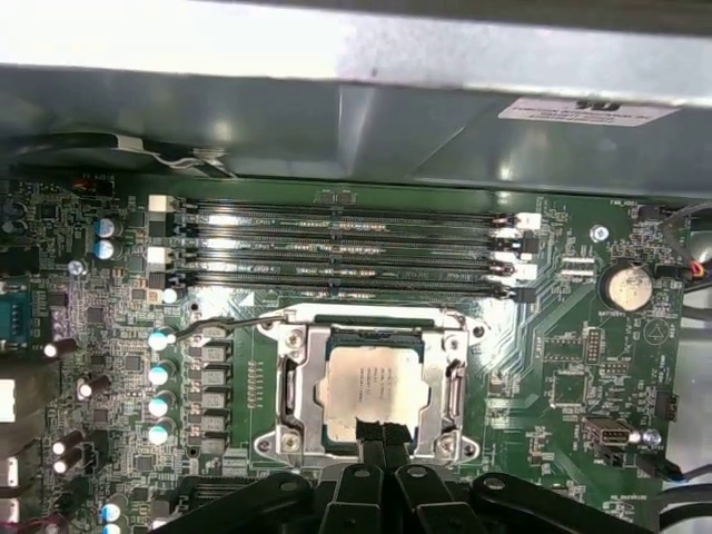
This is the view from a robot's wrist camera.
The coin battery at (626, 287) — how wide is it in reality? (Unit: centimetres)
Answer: ~2.3cm.
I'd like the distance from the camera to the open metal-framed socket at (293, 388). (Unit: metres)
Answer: ~0.193m.
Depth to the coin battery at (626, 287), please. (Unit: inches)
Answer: ~7.7in.
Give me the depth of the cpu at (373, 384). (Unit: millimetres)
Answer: ~192mm.
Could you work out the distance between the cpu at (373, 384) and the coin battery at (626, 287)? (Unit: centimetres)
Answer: ~12.2cm.
